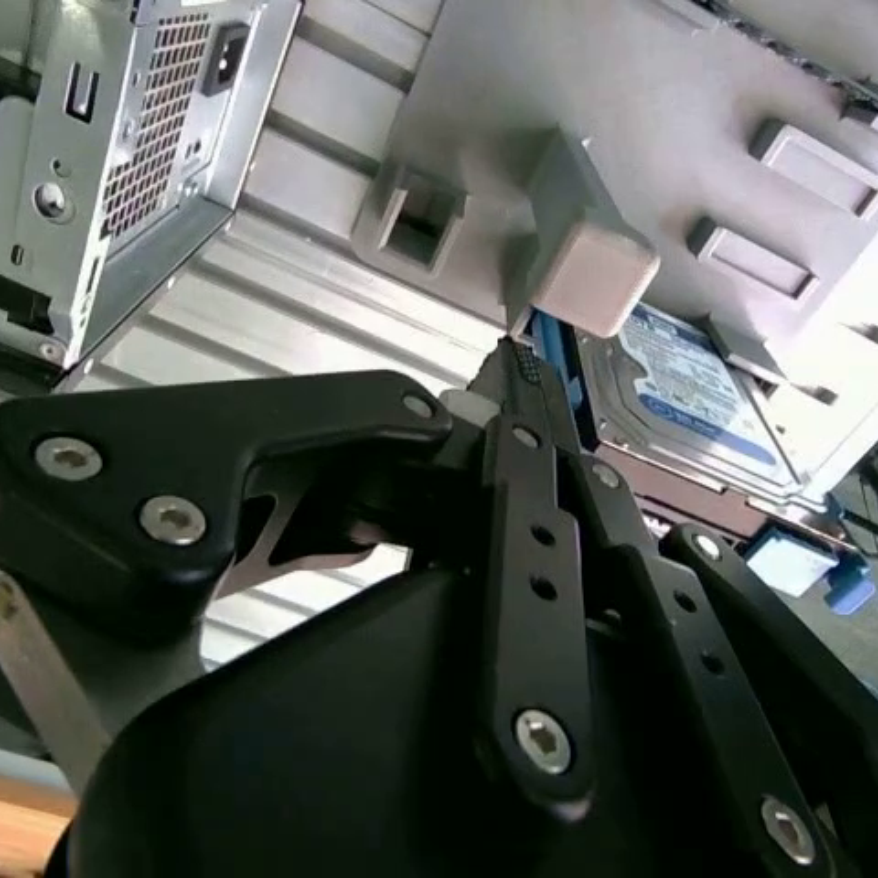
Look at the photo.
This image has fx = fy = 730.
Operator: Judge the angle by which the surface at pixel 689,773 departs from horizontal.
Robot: roughly 89 degrees
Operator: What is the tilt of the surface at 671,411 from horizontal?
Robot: roughly 88 degrees
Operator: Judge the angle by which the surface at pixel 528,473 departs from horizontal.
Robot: roughly 84 degrees
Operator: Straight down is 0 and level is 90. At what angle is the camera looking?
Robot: roughly 33 degrees
